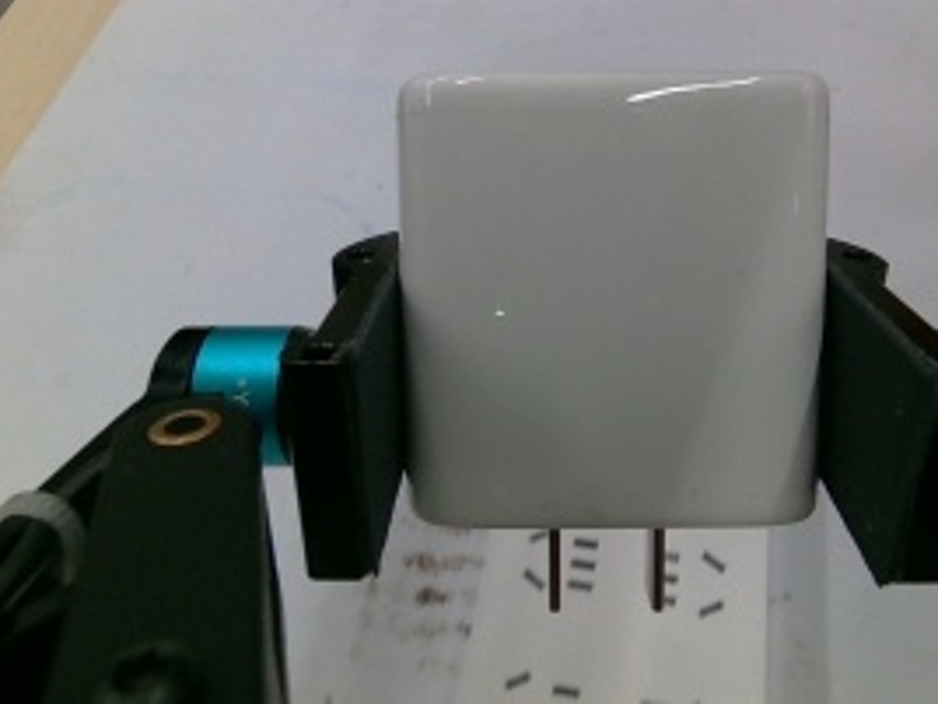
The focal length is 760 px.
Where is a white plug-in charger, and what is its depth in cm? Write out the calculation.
Pixel: (617, 194)
Edges: (612, 78), (612, 527)
Size in the image = 527 − 78 = 449 px
Physical size ≈ 5.3 cm
Depth = focal length × physical size ÷ size in the image = 760 × 5.3 ÷ 449 = 9.0 cm
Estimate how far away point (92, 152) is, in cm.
38.2
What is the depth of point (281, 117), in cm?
38.5
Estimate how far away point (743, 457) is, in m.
0.090
